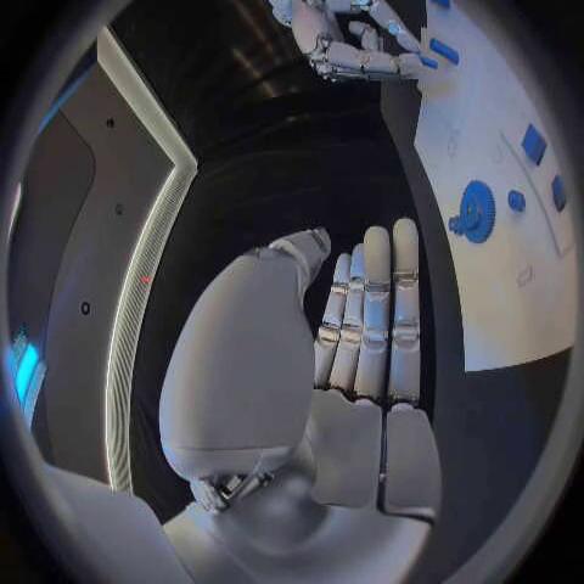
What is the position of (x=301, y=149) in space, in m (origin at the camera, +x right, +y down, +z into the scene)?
(0.038, -0.655, 0.812)

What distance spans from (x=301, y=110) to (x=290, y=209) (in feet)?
2.10

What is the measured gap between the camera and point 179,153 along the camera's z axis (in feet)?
3.60

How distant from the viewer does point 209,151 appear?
116.5 cm

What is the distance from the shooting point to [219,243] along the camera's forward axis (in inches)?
33.11

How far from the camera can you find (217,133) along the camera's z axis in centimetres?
103.4

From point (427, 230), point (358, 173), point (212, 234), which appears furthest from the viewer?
point (212, 234)

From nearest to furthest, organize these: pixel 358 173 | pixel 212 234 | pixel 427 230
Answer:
pixel 427 230
pixel 358 173
pixel 212 234

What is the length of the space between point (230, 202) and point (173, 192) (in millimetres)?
731

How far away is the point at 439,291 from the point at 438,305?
2.3cm

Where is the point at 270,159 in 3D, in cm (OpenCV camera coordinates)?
(-14.4, -64.2, 87.8)

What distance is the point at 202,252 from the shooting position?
2.885 feet

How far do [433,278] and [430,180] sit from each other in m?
0.16

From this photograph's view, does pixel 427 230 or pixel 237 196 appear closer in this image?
pixel 427 230

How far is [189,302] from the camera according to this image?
32.38 inches

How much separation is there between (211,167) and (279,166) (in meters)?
0.73

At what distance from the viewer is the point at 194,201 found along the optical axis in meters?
1.08

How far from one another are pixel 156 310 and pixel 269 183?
103.5cm

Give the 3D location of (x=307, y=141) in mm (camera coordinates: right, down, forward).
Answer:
(73, -699, 809)

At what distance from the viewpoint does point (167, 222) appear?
1.09 m

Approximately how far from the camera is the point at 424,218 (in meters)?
0.30

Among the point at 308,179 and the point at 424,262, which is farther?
the point at 308,179
